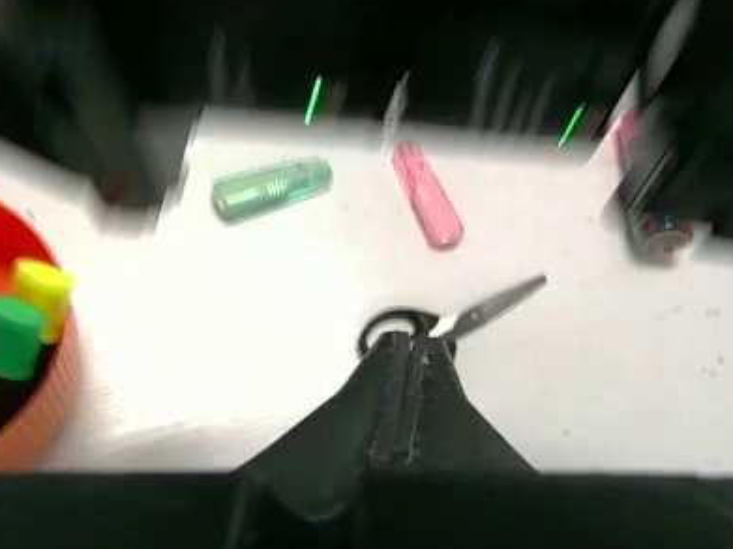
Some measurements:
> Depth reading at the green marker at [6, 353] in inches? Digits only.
12.7
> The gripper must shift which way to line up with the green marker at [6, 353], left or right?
left
